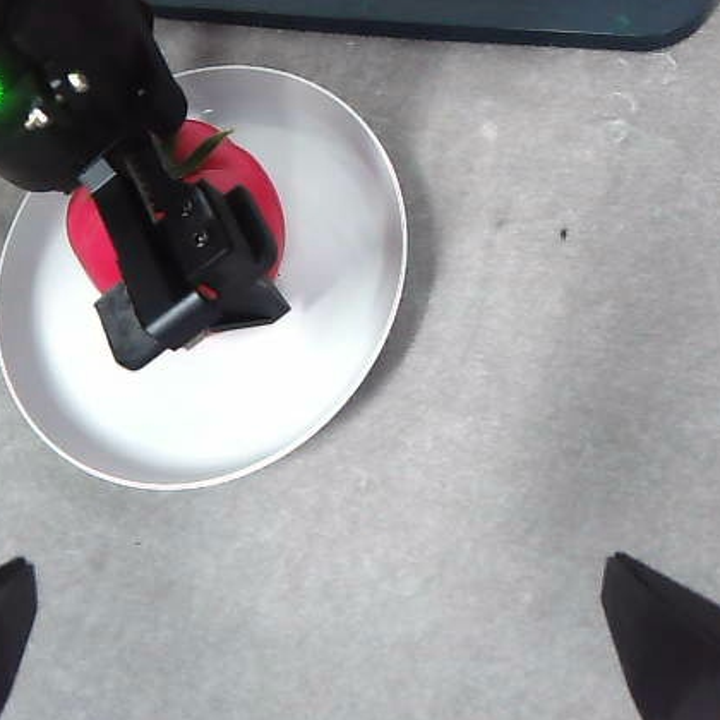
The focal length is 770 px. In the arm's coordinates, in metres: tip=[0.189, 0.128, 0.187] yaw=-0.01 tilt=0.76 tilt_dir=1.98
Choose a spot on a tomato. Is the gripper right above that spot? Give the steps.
Tomato: at (246, 170)
Where the gripper would land: (486, 619)
Gap right in the picture ≈ -0.062 m
Gap up in the picture ≈ 0.146 m
Picture right, in the arm's axes = (cos(yaw), sin(yaw)) = (cos(-0.01), sin(-0.01)) = (1.000, -0.010)
Picture up, in the arm's axes = (-sin(yaw), cos(yaw)) = (0.010, 1.000)
Move = gap right × picture right + gap up × picture up = -0.062 × (1.000, -0.010) + 0.146 × (0.010, 1.000) = (-0.061, 0.147) m
Goal = tip + move = (0.189, 0.128) + (-0.061, 0.147) = (0.128, 0.275) m
Length of the move = √((-0.061)² + 0.147²) = 0.159 m
Lined up (within 0.02 m)? 0.159 ≥ 0.02, so no
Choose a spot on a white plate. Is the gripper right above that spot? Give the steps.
White plate: at (323, 347)
Where the gripper would land: (486, 619)
Gap right in the picture ≈ -0.057 m
Gap up in the picture ≈ 0.104 m
Picture right, in the arm's axes = (cos(yaw), sin(yaw)) = (cos(-0.01), sin(-0.01)) = (1.000, -0.010)
Picture up, in the arm's axes = (-sin(yaw), cos(yaw)) = (0.010, 1.000)
Move = gap right × picture right + gap up × picture up = -0.057 × (1.000, -0.010) + 0.104 × (0.010, 1.000) = (-0.056, 0.105) m
Goal = tip + move = (0.189, 0.128) + (-0.056, 0.105) = (0.133, 0.233) m
Length of the move = √((-0.056)² + 0.105²) = 0.119 m
Lined up (within 0.02 m)? 0.119 ≥ 0.02, so no
